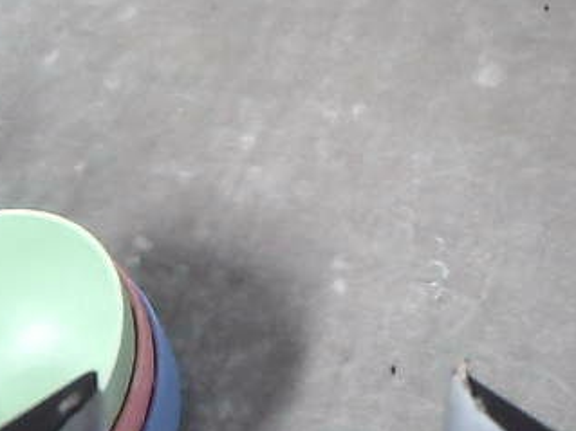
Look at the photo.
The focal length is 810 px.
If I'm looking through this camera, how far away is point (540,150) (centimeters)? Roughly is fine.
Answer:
~42 cm
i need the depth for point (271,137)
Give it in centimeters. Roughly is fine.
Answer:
~48 cm
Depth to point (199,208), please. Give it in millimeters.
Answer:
~470 mm
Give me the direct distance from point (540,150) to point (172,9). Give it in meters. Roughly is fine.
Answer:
~0.28 m
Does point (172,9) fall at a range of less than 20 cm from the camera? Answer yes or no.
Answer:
no
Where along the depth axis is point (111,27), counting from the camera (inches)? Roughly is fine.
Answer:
~23 in
